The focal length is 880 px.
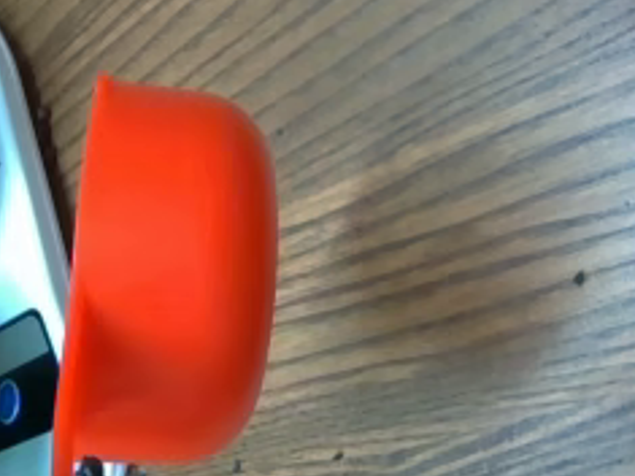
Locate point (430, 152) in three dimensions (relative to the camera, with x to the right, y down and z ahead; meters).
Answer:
(0.027, -0.022, 0.240)

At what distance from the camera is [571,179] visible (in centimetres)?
22.3

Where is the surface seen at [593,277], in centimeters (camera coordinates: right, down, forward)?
(6.0, 0.9, 21.9)

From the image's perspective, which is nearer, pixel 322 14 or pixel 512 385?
pixel 512 385

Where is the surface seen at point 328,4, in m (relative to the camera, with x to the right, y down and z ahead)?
(0.002, -0.066, 0.258)

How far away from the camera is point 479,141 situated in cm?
23.4

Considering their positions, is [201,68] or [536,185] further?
[201,68]

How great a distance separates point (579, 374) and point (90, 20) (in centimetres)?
19.5

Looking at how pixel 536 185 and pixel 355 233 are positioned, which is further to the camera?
pixel 355 233

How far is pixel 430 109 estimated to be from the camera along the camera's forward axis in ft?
0.789

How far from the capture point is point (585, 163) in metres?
0.222

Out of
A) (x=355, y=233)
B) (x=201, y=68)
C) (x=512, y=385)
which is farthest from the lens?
(x=201, y=68)

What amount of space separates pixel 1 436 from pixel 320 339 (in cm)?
12.1

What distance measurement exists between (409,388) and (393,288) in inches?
1.03

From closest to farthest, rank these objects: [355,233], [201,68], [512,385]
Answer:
[512,385] → [355,233] → [201,68]

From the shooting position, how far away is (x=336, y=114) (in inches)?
10.00

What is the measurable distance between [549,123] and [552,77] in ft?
0.036

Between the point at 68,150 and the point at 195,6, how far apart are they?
0.069 m

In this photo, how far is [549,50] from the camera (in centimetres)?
22.8

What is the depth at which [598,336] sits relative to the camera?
0.714 feet

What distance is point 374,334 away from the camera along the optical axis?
24.4 cm

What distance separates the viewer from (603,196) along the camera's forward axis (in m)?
0.220

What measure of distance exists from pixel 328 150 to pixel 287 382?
0.218 ft
